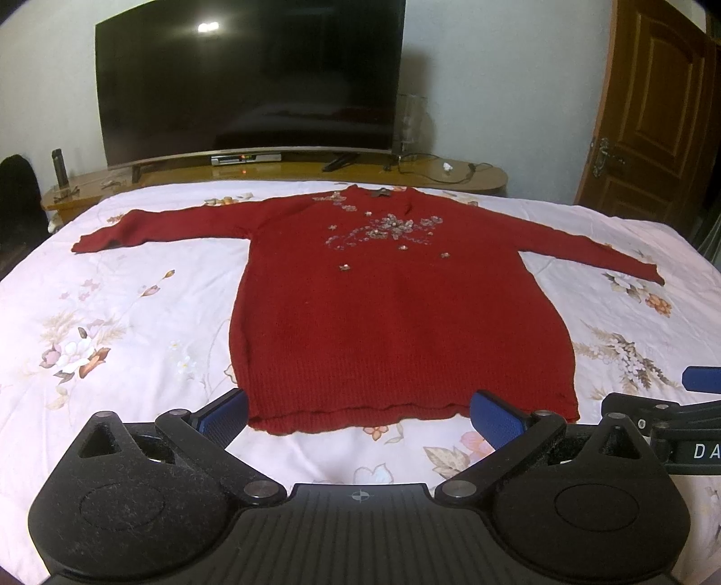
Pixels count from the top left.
Measure the pale pink floral bedsheet @ x=135, y=315 to the large dark curved TV @ x=250, y=77, straight line. A rough figure will do. Tell me briefly.

Around 959 mm.

Which is farther out, the large dark curved TV @ x=250, y=77 or the pale pink floral bedsheet @ x=135, y=315? Tell me briefly.

Farther: the large dark curved TV

The spot at pixel x=413, y=165 and the spot at pixel x=411, y=444: which one is nearer to the camera? Tell me briefly.

the spot at pixel x=411, y=444

I need the actual distance from the spot at pixel x=411, y=444 to the spot at pixel x=159, y=145, not the on-screen one. A rough figure will do. Tell me briefly.

1335 mm or so.

Can you tell how far the spot at pixel x=469, y=92 is from the camera? A rough figure will do. Answer in a sentence.

I'd estimate 1142 mm.

